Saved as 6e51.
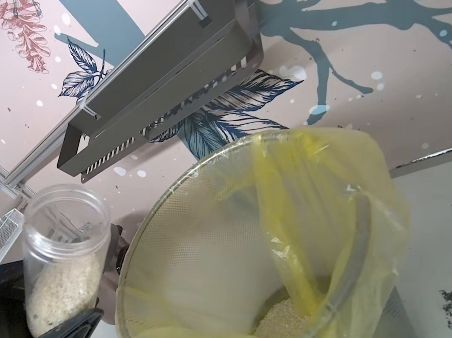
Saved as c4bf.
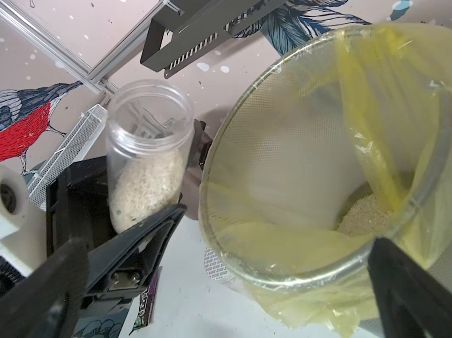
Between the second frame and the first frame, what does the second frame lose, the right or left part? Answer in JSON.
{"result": "right"}
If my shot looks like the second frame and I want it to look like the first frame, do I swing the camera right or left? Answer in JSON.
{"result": "right"}
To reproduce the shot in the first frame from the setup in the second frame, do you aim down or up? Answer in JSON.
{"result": "up"}
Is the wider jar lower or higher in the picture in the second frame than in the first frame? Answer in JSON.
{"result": "higher"}
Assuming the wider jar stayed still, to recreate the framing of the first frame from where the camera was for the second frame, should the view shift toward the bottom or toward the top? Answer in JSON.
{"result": "toward the top"}
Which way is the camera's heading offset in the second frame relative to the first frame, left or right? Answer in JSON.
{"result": "left"}
